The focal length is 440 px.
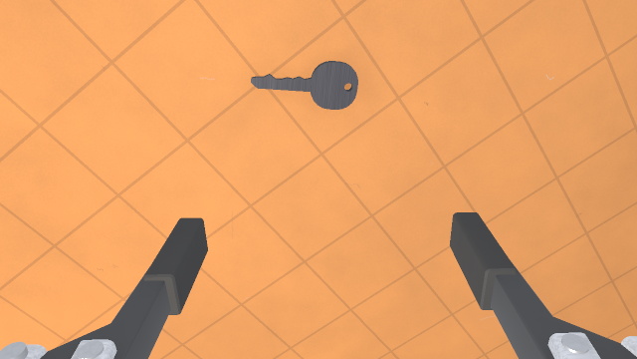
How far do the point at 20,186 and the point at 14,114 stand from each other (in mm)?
39

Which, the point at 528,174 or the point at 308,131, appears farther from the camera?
the point at 528,174

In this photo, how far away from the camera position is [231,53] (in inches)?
8.00

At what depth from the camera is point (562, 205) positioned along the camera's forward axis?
25.9 cm

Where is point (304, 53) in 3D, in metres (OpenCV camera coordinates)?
(-0.007, -0.060, 0.206)

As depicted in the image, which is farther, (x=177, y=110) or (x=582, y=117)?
(x=582, y=117)

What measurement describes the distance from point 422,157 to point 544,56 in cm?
7.8

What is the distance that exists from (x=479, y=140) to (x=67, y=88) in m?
0.207

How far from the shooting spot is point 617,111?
236 millimetres

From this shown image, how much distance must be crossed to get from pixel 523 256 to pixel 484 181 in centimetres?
6.3

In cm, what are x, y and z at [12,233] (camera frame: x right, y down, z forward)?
(-16.3, 2.9, 23.1)

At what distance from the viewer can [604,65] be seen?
0.224 metres

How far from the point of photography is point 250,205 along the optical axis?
0.238 metres

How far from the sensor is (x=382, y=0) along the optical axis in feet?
0.656

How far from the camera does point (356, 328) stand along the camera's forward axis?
28.4cm

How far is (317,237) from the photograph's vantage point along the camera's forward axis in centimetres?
25.1

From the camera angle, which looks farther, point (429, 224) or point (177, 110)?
point (429, 224)

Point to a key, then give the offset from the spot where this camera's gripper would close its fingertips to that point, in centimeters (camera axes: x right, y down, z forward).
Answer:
(318,85), offset (-0.3, -6.2, 7.5)
